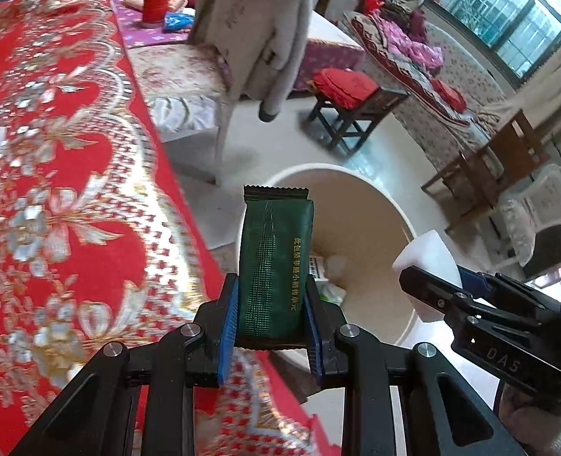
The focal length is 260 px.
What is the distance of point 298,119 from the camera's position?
1449mm

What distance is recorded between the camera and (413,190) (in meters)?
1.572

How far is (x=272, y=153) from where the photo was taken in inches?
49.94

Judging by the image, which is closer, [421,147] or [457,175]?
[457,175]

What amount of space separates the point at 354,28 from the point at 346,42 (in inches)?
32.24

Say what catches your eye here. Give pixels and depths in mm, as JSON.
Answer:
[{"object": "dark green snack wrapper", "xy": [274, 265], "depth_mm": 110}]

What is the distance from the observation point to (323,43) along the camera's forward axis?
1206 millimetres

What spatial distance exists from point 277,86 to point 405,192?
1212 millimetres

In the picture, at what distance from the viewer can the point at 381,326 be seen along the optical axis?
0.340 m

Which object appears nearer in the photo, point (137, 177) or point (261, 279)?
point (261, 279)

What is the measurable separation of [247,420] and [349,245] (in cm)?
35.6

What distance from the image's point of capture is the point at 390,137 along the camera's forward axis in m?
1.762

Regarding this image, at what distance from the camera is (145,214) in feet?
0.596

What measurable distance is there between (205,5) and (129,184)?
90.8cm

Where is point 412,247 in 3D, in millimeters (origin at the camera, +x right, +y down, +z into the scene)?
(93, 14, 166)

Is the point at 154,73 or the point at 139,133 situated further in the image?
the point at 154,73

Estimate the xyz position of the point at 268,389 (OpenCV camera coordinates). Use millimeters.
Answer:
(-8, 119, 166)

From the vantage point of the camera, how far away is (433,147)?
1758mm
